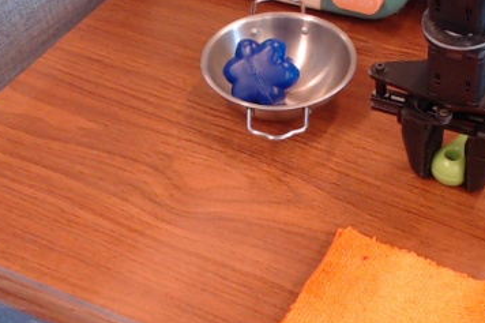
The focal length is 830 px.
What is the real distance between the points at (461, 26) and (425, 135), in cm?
8.1
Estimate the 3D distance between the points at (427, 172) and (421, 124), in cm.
4.3
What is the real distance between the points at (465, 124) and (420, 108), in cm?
2.6
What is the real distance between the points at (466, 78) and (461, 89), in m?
0.009
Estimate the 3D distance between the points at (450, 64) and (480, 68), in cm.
1.5
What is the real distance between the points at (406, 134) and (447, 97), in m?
0.04
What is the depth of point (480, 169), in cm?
45.8
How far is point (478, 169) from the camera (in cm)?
45.8
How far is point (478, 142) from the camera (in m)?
0.44
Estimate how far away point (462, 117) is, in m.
0.45
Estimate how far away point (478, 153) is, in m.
0.45
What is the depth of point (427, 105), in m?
0.46
